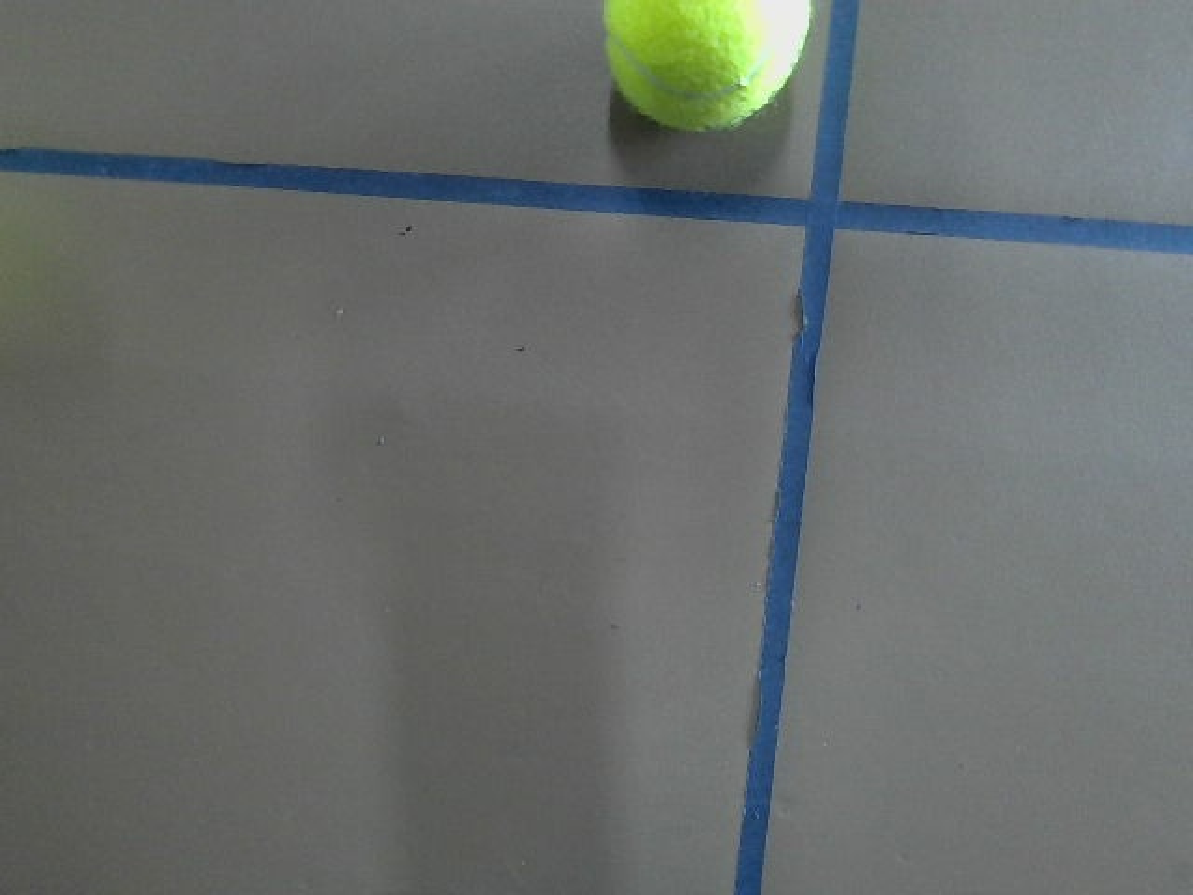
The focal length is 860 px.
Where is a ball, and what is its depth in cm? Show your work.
Position in the image: (698, 64)
Endpoints: (610, 65), (795, 65)
Apparent span = 795 - 610 = 185 px
Actual span: about 6.1 cm
Distance from the camera = focal length * actual span / apparent span = 860 * 6.1 / 185 = 28.4 cm
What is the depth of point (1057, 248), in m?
0.314
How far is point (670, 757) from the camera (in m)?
0.342
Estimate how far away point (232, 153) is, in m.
0.345
